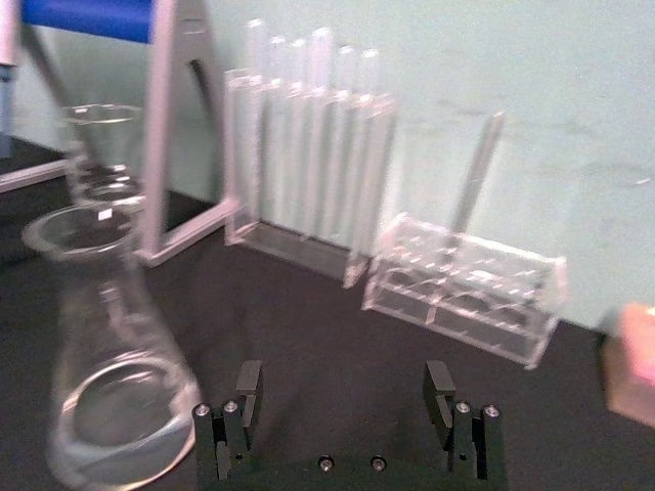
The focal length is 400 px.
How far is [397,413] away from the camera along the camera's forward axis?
0.950 feet

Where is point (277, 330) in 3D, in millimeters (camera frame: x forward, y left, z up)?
(351, 41, -74)

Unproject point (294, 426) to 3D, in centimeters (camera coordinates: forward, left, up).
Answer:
(27.4, 2.1, -12.3)

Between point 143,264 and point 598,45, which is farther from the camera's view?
point 143,264

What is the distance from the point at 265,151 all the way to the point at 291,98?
0.073 metres

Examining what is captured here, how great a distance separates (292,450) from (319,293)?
167 mm

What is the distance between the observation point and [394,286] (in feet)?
1.357

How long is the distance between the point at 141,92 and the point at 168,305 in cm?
33.0

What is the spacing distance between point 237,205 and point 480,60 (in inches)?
11.04

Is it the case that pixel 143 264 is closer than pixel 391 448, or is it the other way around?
pixel 391 448

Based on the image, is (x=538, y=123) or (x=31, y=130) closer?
(x=538, y=123)

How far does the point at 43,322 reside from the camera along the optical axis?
1.074 feet

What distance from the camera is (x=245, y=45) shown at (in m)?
0.437

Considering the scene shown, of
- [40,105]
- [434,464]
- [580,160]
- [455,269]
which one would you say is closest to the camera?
[434,464]

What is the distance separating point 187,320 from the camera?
350 millimetres

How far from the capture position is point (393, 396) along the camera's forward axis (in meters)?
0.302

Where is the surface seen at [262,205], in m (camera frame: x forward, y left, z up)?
(0.514, 0.080, 0.052)

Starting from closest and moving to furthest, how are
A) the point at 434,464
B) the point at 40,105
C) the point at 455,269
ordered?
1. the point at 434,464
2. the point at 455,269
3. the point at 40,105

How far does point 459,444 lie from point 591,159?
30.9 centimetres

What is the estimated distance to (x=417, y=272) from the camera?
43.8 centimetres

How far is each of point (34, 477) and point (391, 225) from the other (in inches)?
14.07

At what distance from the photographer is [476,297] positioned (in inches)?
16.09

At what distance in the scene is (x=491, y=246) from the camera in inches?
15.70
